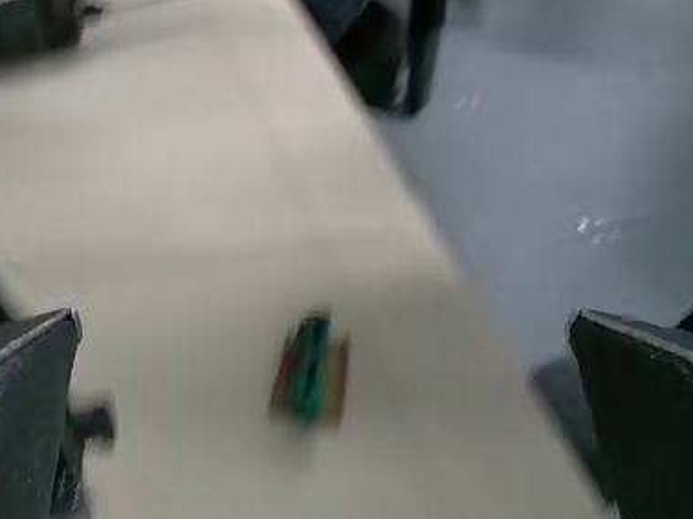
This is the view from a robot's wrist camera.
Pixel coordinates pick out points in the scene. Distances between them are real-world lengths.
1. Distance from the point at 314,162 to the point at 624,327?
29.3 centimetres
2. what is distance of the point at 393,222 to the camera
34.6 centimetres
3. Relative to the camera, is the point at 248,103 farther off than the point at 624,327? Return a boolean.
true
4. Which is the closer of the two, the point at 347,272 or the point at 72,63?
the point at 347,272
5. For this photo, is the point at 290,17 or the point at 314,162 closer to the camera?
the point at 314,162
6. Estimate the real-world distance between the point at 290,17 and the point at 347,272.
23.3 centimetres
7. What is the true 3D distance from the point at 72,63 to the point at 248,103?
11.7 centimetres
